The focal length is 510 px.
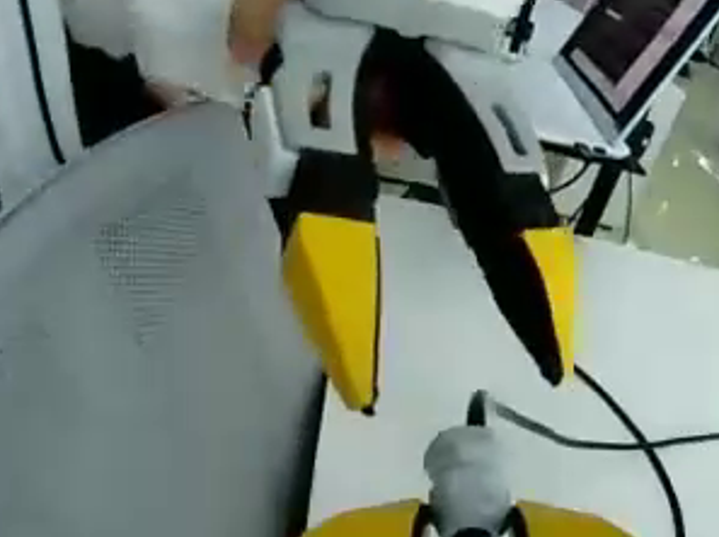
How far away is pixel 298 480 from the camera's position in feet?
1.210

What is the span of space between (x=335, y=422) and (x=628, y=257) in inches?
18.75

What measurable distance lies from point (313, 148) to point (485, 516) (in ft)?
0.355

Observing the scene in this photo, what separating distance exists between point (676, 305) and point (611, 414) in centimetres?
24.2

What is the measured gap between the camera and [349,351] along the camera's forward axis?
12.7 centimetres

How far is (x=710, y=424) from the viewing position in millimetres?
413

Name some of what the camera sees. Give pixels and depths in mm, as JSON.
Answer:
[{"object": "monitor", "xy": [635, 37], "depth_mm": 548}]

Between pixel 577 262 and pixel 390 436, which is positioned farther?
pixel 577 262

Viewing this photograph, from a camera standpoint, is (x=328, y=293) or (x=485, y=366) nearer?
(x=328, y=293)

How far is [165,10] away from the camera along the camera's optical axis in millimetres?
220

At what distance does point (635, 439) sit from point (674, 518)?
88mm

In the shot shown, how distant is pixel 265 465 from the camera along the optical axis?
0.338 meters

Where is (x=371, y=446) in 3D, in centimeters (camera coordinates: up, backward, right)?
(-13.5, -37.4, 0.5)

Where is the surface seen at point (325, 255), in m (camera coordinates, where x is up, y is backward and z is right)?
(0.003, -0.132, -0.009)

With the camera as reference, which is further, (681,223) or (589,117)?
(681,223)

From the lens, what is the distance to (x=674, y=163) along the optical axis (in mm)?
3044

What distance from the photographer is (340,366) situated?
128 millimetres

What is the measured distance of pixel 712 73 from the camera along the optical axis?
4239 mm
